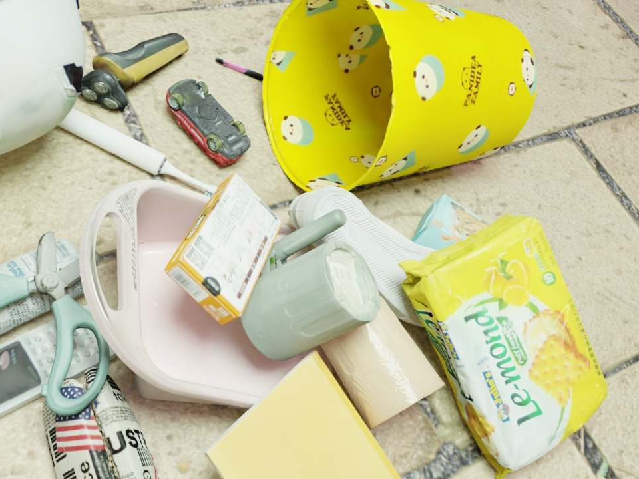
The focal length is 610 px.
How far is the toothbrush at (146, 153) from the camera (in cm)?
69.5
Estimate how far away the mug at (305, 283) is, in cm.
57.2
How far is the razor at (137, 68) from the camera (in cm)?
75.1
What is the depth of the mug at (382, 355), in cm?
61.8
